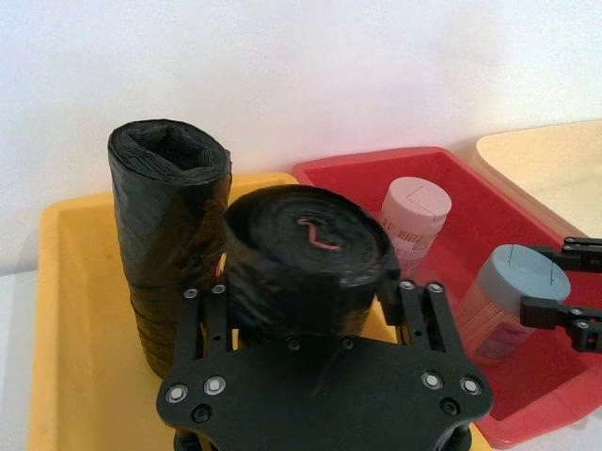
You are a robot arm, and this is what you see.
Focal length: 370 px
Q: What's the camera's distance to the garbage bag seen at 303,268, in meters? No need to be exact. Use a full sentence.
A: The distance from the camera to the garbage bag seen at 303,268 is 0.12 m.
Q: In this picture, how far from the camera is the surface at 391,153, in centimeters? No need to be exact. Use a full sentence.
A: The range from the camera to the surface at 391,153 is 38 cm.
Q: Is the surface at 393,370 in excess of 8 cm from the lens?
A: yes
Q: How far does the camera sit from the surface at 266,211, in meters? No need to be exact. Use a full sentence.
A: From where the picture was taken, the surface at 266,211 is about 0.14 m away.
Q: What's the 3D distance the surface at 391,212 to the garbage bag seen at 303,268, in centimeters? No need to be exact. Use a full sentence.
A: The vector from the surface at 391,212 to the garbage bag seen at 303,268 has a length of 20 cm.
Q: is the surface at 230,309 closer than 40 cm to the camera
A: yes
